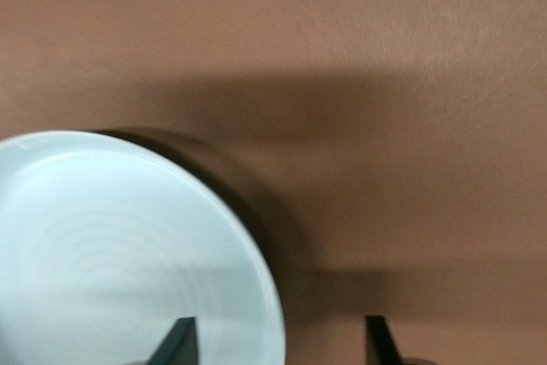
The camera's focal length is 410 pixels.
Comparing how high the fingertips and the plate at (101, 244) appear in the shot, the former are lower.
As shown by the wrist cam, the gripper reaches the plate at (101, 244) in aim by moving up.
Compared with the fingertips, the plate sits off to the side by 0.076 m left.
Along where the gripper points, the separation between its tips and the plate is 0.011 m.
